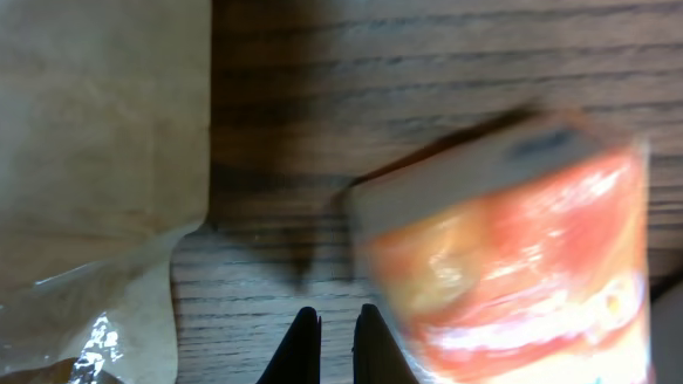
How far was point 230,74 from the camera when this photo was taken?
77 millimetres

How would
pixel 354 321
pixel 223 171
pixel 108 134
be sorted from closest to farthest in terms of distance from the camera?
pixel 108 134, pixel 223 171, pixel 354 321

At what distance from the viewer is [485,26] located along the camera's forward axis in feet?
0.27

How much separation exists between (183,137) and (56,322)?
0.04 m

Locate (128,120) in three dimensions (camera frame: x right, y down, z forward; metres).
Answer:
(-0.038, -0.013, 0.066)

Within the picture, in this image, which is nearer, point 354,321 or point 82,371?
point 82,371

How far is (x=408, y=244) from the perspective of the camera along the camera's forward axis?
3.54 inches

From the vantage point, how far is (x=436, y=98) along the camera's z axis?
87mm

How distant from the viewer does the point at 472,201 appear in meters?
0.09

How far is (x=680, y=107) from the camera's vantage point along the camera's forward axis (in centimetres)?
9.9

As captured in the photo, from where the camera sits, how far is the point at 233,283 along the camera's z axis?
3.90 inches

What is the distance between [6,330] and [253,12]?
0.07 meters

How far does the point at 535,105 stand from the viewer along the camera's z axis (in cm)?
9.2

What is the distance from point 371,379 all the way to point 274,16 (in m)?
0.07

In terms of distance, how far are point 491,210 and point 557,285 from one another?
2.7 centimetres

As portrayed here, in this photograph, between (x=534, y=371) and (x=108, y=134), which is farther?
(x=534, y=371)

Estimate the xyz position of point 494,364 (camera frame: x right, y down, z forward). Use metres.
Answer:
(0.040, 0.045, 0.100)

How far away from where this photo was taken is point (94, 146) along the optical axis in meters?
0.06

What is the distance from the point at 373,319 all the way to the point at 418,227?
0.02m

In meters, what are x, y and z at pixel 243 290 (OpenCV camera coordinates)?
(-0.026, 0.026, 0.100)

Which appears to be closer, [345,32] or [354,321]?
[345,32]

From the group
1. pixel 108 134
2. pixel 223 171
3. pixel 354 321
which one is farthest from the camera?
pixel 354 321

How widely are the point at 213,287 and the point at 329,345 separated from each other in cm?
4.0
